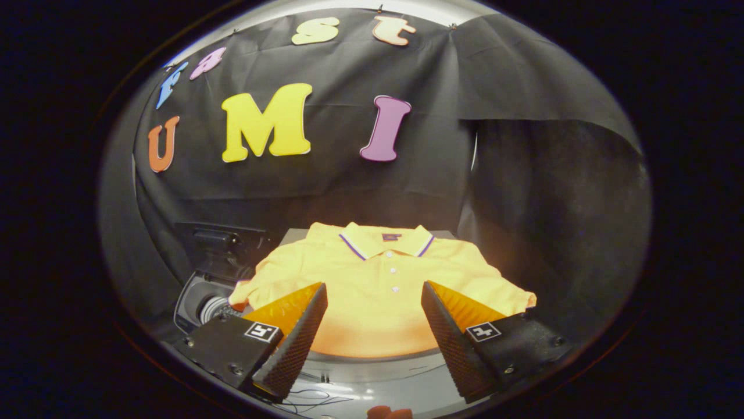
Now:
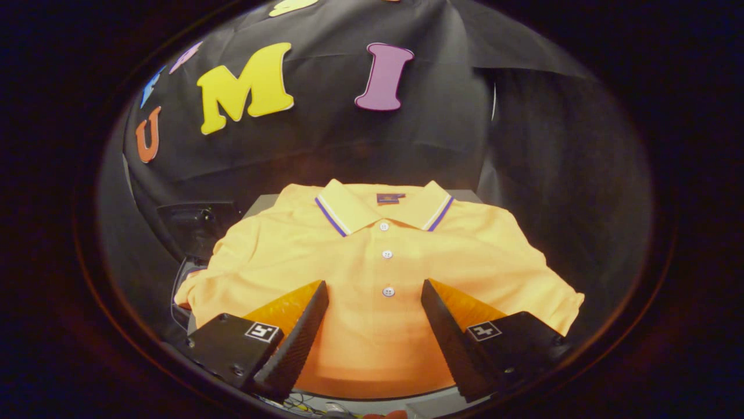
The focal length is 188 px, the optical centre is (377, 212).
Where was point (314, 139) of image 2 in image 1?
[323, 182]
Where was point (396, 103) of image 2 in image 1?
[393, 155]
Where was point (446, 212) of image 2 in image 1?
[429, 245]
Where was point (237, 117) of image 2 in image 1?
[258, 153]
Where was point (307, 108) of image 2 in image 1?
[321, 154]
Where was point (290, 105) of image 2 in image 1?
[307, 150]
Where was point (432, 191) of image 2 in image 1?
[420, 232]
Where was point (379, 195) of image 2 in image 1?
[383, 235]
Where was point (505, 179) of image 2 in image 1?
[481, 221]
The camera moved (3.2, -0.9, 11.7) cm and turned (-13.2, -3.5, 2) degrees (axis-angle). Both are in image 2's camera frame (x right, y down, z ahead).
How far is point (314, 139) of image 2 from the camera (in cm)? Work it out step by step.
Match in image 1: (323, 182)
Lens distortion: too large to triangulate
Depth ≈ 53.0 cm
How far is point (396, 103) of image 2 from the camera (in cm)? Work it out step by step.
Match in image 1: (393, 155)
Lens distortion: too large to triangulate
Depth ≈ 48.1 cm
